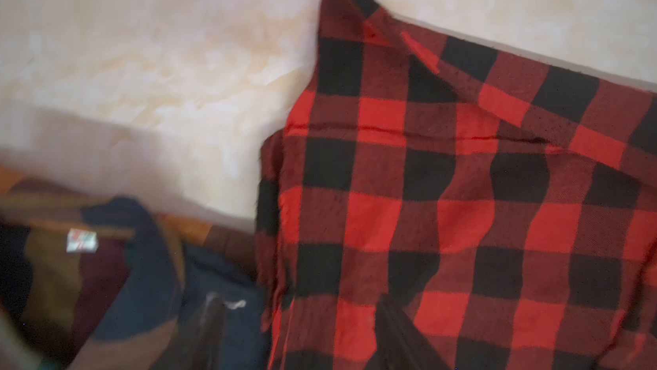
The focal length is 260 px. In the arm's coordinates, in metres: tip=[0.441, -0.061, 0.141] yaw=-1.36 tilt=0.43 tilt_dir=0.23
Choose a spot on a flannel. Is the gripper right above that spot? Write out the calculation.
Flannel: pixel (474, 182)
Going straight down, the gripper lands at: (296, 224)
Error right in the picture: about 0.140 m
Error up in the picture: about 0.028 m
Picture right, in the arm's axes = (cos(yaw), sin(yaw)) = (cos(-1.36), sin(-1.36)) = (0.209, -0.978)
Picture up, in the arm's axes = (-sin(yaw), cos(yaw)) = (0.978, 0.209)
Move = error right * picture right + error up * picture up = 0.140 * (0.209, -0.978) + 0.028 * (0.978, 0.209) = (0.057, -0.131) m
Goal = tip + move = (0.441, -0.061) + (0.057, -0.131) = (0.498, -0.192) m
Distance to move = sqrt(0.057^2 + (-0.131)^2) = 0.143 m
Lined up (within 0.02 m)? 0.143 >= 0.02, so no
